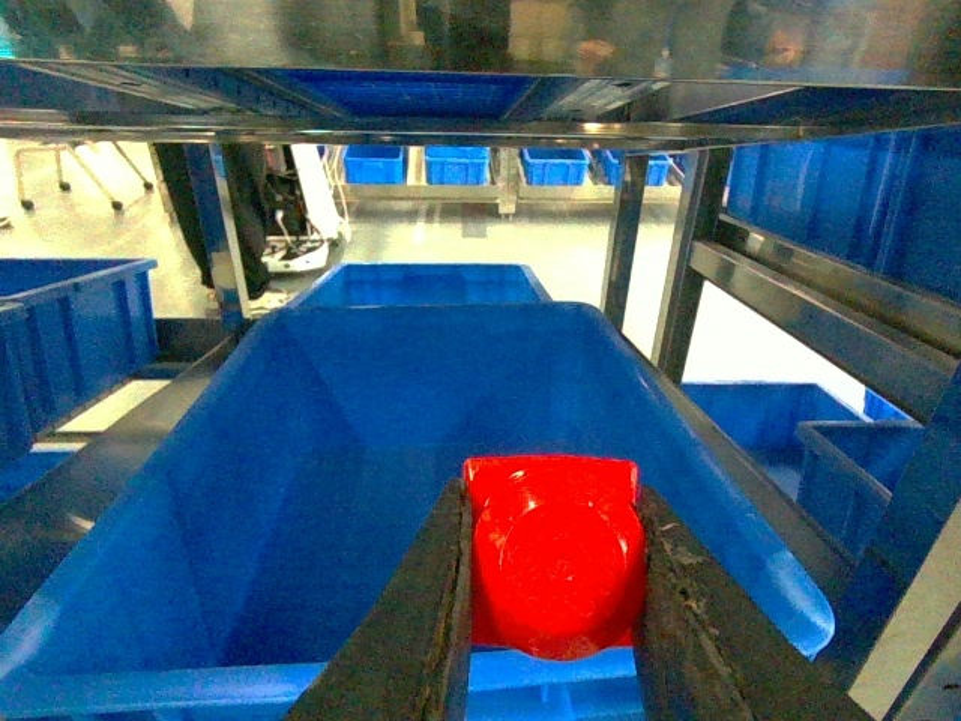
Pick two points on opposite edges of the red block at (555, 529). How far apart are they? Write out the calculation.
Actual size ≈ 2.9 cm
Edge pixels: (551, 455), (564, 659)
Size in pixels = sqrt((564 - 551)^2 + (659 - 455)^2) = 204 px
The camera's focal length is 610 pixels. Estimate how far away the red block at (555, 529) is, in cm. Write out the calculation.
Depth = focal length * actual size / size in pixels = 610 * 2.9 / 204 = 8.7 cm
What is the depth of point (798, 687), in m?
0.063
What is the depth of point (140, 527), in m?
0.305
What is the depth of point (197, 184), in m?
0.923
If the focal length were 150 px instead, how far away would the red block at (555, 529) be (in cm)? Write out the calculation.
Depth = focal length * actual size / size in pixels = 150 * 2.9 / 204 = 2.1 cm
